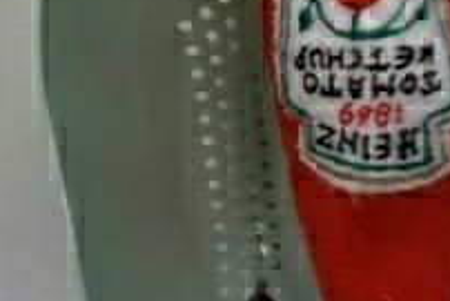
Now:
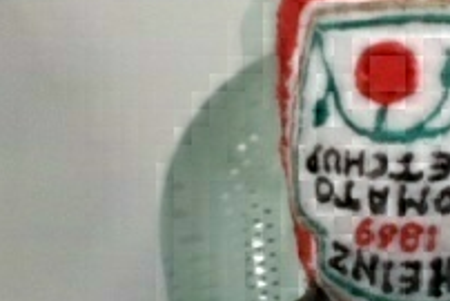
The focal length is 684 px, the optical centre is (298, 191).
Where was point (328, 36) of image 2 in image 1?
moved
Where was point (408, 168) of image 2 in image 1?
moved
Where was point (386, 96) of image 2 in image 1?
moved
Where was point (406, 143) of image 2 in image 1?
moved
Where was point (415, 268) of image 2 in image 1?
moved
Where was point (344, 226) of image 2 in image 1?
moved
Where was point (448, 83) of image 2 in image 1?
moved
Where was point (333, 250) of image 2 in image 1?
moved
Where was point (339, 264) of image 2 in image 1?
moved
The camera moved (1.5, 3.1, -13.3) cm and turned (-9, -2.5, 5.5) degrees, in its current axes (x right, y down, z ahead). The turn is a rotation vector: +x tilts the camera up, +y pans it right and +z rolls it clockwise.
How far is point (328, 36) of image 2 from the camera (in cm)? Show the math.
Same point in image 1: it moved, so can't triangulate
Depth by eye ≈ 13.1 cm
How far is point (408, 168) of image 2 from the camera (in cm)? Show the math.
Same point in image 1: it moved, so can't triangulate
Depth by eye ≈ 13.3 cm
